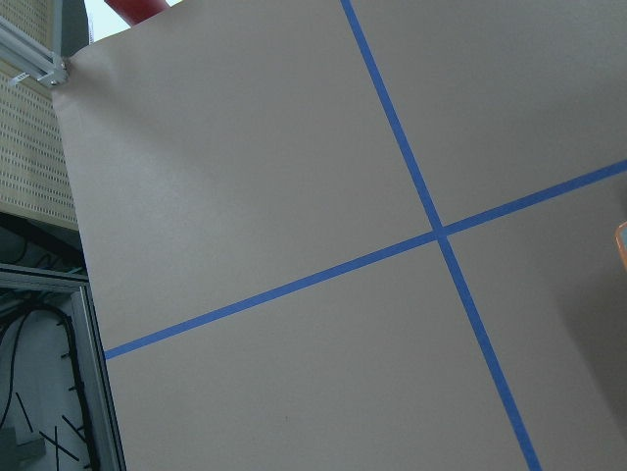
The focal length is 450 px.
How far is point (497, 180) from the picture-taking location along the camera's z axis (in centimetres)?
44.9

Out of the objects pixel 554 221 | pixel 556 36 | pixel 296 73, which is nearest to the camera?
pixel 554 221

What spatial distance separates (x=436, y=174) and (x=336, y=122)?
0.406 ft

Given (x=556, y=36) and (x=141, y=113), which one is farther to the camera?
(x=141, y=113)

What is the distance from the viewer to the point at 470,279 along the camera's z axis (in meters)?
0.439

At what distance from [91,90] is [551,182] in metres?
0.561

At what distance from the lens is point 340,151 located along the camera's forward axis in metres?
0.495

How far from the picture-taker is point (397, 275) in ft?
1.498

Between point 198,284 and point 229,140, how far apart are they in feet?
0.555

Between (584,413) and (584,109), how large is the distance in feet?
0.927

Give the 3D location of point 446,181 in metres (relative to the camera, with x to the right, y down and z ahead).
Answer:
(0.135, -0.057, 0.461)

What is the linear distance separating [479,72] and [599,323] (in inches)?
10.63

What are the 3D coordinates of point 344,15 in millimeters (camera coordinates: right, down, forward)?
(36, -255, 523)

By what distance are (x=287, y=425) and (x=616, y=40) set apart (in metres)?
0.500

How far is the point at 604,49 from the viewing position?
0.444 m

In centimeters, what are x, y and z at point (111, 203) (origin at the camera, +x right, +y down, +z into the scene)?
(-24.7, -4.1, 55.6)

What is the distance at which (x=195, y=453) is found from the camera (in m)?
0.474

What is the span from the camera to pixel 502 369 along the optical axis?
0.418m

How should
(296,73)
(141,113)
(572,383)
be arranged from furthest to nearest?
(141,113), (296,73), (572,383)

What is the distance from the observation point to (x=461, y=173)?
0.459 m

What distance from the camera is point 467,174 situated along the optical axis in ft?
1.500

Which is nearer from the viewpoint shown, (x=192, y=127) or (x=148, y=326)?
(x=148, y=326)

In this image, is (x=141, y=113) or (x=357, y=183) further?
(x=141, y=113)
